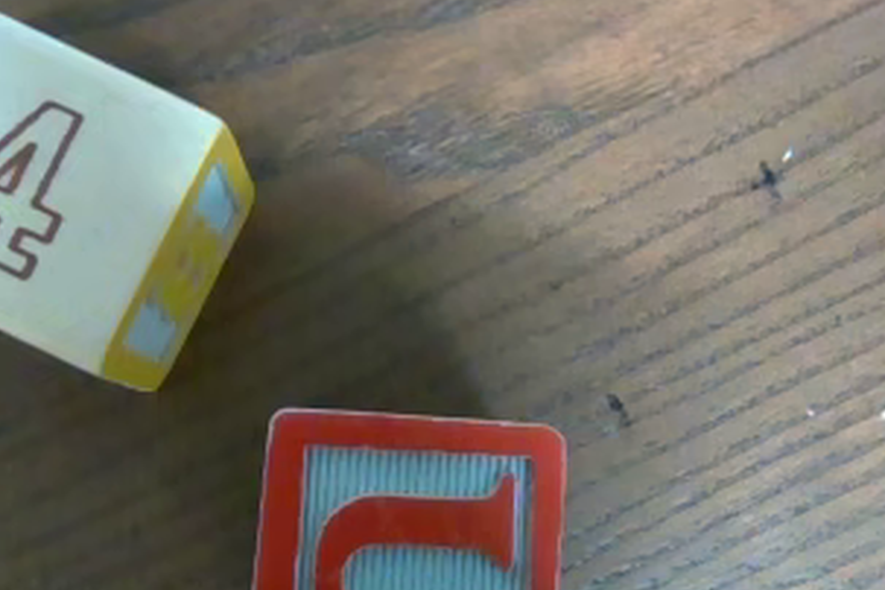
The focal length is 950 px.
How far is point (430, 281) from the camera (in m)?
0.13
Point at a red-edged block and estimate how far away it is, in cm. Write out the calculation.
Location: (407, 547)
Edges: (258, 561), (555, 580)
Span in pixels = sqrt((555 - 258)^2 + (580 - 561)^2) = 298 px
Physical span ≈ 2.8 cm
Distance from the camera = focal length * physical span / span in pixels = 950 * 2.8 / 298 = 8.9 cm
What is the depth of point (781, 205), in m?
0.13
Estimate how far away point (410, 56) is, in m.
0.13
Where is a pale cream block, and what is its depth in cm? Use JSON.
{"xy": [56, 194], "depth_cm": 9.5}
